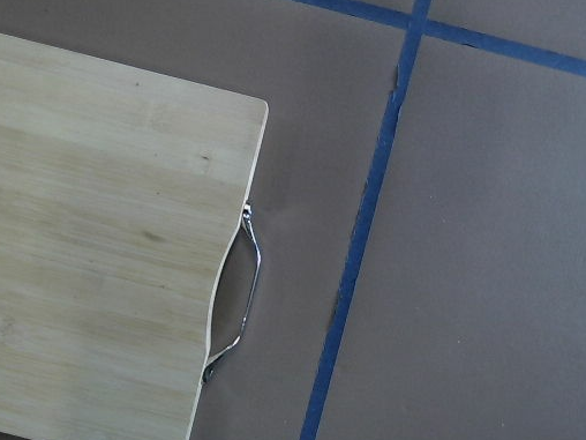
distance camera the point at (458, 156)

349 millimeters

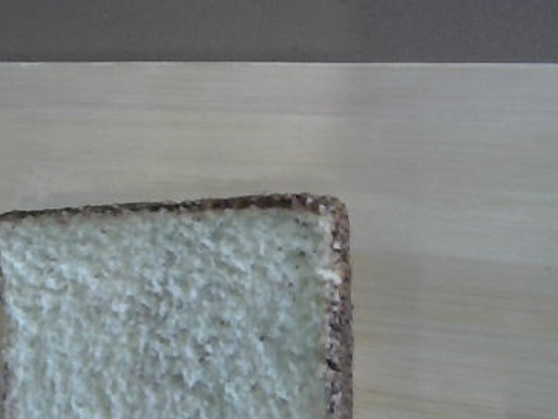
distance camera the point at (124, 3)

241 millimeters

